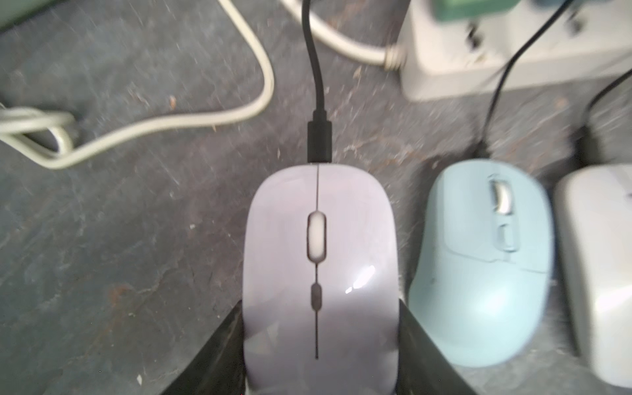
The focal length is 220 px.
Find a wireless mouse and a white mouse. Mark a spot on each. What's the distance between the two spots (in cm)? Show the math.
Wireless mouse: pixel (479, 288), depth ~ 10.4 cm
White mouse: pixel (321, 290), depth ~ 7.2 cm
Gap in the image plane ~ 7.6 cm
Depth gap = 10.4 - 7.2 = 3.2 cm
Distance = sqrt(gap in the image plane**2 + depth gap**2) = sqrt(7.6**2 + 3.2**2) = 8.2 cm
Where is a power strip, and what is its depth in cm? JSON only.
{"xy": [457, 54], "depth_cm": 11.8}
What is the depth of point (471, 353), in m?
0.111
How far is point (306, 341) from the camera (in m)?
0.071
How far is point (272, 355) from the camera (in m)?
0.072
